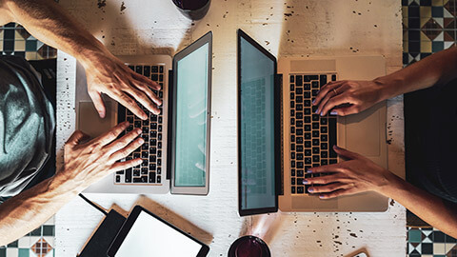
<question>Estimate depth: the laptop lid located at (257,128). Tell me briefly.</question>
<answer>I'd estimate 39.4 inches.</answer>
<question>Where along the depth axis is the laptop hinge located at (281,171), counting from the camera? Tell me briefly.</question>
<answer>Looks like 41.9 inches.</answer>
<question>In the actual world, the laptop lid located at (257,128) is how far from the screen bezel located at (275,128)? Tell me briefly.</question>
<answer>Just about 2.9 inches.</answer>
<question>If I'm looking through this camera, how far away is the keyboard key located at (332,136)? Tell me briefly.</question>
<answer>I'd say 42.1 inches.</answer>
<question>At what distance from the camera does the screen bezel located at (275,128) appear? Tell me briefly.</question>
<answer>About 41.8 inches.</answer>
